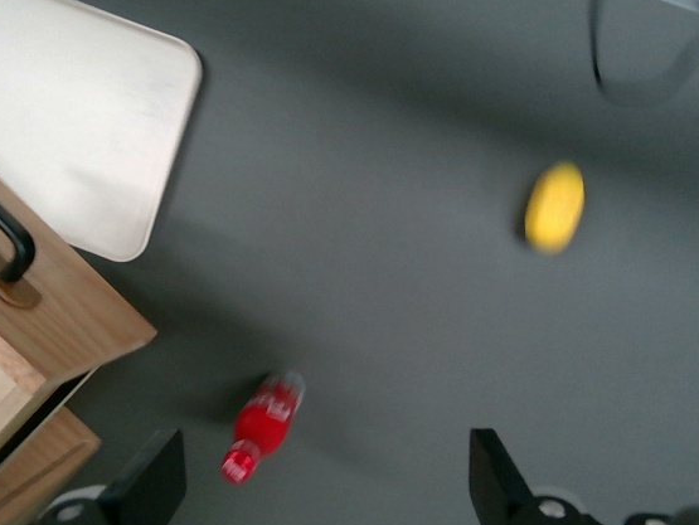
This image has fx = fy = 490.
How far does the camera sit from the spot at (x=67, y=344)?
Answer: 0.293 meters
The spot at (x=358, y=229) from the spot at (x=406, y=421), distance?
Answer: 0.239 meters
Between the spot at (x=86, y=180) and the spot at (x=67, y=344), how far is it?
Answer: 0.355 meters
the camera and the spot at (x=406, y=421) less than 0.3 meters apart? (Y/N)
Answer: N
